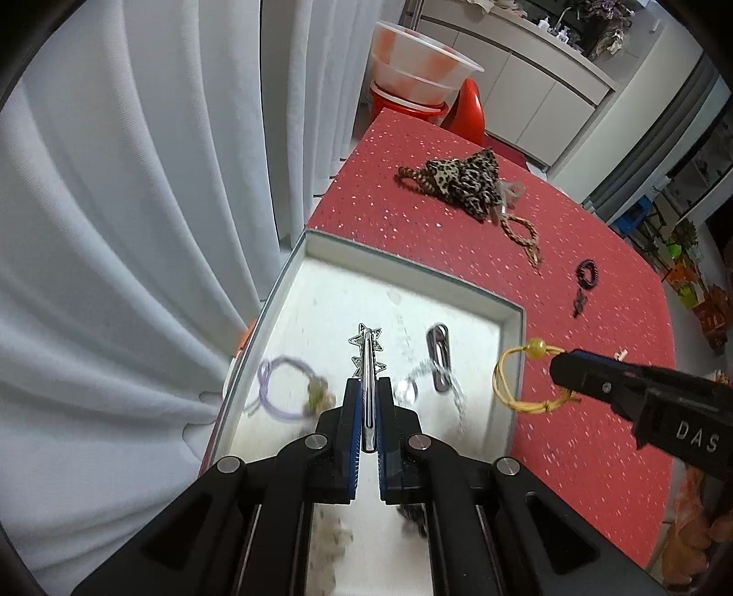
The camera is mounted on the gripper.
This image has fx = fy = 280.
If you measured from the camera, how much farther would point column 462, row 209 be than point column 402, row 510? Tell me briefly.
Point column 462, row 209 sits 135 millimetres further back.
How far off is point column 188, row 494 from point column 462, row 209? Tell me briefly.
They're about 355 millimetres apart.
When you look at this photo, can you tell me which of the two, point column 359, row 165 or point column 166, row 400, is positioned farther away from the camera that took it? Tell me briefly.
Point column 166, row 400 is more distant.
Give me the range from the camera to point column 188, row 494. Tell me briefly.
It's 50 millimetres away.
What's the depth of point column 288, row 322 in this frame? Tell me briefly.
Estimated at 223 millimetres.
